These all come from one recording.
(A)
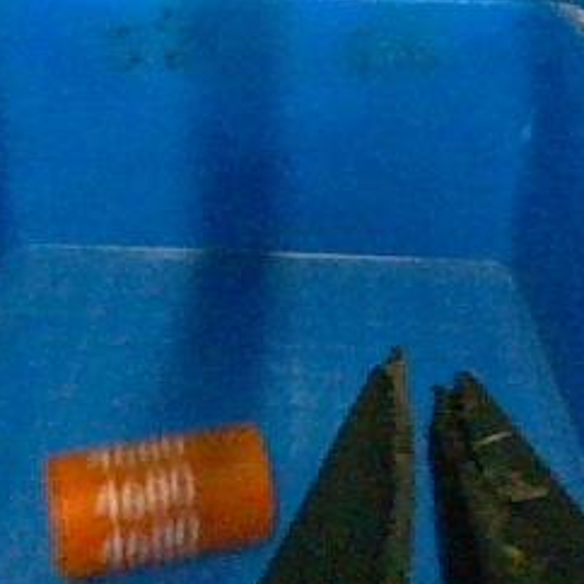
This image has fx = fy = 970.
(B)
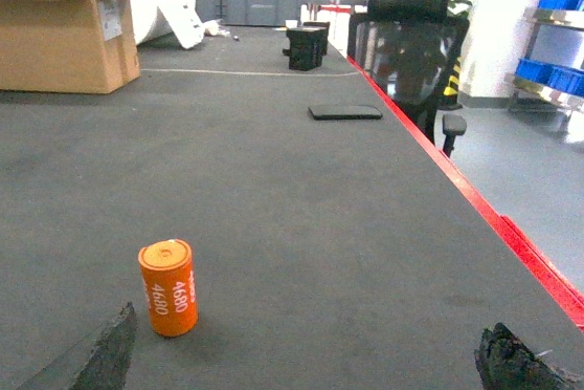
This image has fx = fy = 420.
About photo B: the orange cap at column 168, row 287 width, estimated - 4.2 cm
